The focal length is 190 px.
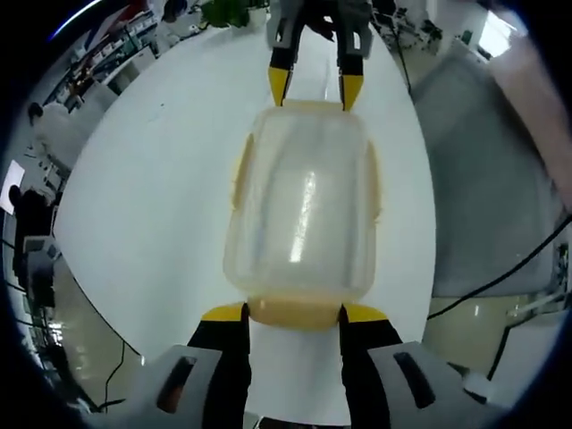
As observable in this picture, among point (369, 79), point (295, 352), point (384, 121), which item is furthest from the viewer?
point (369, 79)

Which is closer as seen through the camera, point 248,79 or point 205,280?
point 205,280

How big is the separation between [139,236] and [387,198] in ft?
1.232

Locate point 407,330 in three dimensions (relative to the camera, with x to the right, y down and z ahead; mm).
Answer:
(144, 144, 171)

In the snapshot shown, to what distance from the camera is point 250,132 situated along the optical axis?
0.272 metres

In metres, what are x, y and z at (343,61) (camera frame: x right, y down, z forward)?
(0.048, -0.143, 0.129)

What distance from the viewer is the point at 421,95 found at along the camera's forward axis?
29.9 cm

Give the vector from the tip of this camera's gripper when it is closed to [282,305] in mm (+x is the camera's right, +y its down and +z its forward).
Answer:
(-4, 10, -8)

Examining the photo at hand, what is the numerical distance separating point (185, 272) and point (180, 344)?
109mm

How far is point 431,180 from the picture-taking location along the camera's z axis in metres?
0.229

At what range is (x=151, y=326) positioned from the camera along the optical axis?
0.188 metres

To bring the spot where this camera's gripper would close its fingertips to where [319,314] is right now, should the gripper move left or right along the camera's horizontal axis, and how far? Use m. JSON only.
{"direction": "right", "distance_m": 0.021}

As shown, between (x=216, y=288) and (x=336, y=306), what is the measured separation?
154 millimetres

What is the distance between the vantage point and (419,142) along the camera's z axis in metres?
0.252

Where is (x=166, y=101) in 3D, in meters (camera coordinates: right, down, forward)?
(-0.332, -0.300, 0.352)

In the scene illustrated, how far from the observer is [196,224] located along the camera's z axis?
0.232 m

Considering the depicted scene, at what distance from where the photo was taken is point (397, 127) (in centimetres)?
26.3

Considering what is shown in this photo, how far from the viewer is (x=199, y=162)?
0.264 metres

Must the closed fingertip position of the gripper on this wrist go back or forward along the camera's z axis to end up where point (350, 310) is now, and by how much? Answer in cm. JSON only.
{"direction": "back", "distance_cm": 2.6}

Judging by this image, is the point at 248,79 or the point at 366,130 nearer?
the point at 366,130

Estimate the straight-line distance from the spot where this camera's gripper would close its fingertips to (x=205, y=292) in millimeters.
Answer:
139

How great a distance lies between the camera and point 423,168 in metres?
0.236

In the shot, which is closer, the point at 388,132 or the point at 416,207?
the point at 416,207

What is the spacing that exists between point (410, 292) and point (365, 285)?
6.6 centimetres

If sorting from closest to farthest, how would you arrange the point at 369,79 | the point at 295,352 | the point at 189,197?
the point at 295,352
the point at 189,197
the point at 369,79

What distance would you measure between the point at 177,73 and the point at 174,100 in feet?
0.736

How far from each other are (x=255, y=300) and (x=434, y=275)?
9.20 inches
